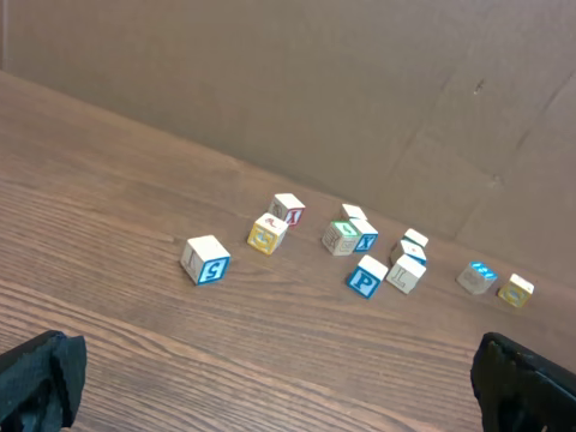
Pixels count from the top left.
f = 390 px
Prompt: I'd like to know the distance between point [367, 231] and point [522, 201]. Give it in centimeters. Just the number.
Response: 29.8

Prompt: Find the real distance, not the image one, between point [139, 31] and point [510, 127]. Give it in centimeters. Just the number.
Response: 55.5

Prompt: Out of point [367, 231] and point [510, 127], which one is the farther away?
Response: point [510, 127]

